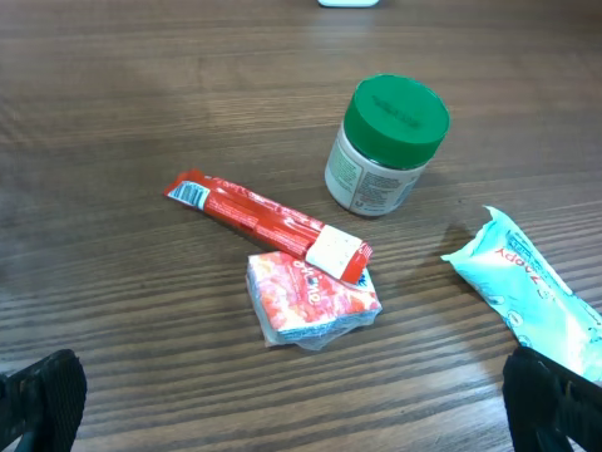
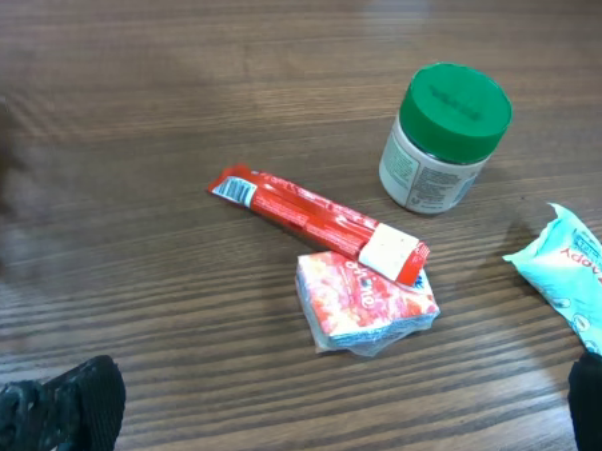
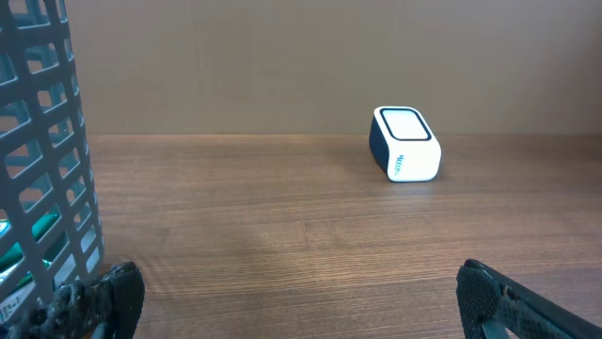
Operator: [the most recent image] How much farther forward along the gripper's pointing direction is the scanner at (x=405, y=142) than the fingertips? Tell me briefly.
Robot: It's 37.5 centimeters.
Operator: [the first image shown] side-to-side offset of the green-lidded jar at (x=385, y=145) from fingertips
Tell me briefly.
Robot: Just about 5.6 centimeters to the right.
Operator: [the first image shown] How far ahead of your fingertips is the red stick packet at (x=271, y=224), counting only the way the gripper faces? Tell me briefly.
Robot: It's 16.6 centimeters.
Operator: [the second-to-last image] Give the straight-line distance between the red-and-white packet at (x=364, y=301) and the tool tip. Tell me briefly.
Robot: The fingertips are 14.5 centimeters from the red-and-white packet at (x=364, y=301).
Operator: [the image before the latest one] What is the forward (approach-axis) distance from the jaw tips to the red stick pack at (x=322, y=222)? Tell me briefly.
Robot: Estimated 16.6 centimeters.
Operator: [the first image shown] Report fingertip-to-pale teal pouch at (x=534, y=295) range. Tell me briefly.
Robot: Close to 23.6 centimeters.
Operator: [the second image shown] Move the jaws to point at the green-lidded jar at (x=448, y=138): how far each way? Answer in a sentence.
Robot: The offset is 5.8 centimeters to the right and 0.7 centimeters up.
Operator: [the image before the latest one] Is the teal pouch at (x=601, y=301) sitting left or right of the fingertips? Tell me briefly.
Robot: For the teal pouch at (x=601, y=301), it's right.
